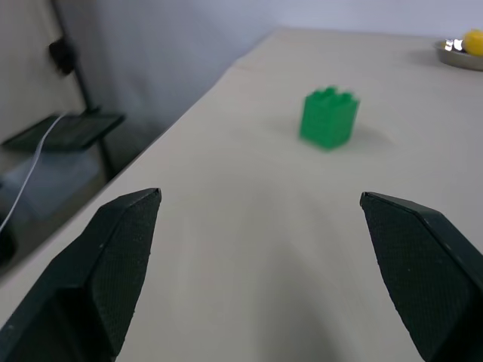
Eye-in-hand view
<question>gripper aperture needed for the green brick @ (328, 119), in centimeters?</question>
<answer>about 4.7 centimeters</answer>
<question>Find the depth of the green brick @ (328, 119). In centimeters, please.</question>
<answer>about 25.2 centimeters</answer>
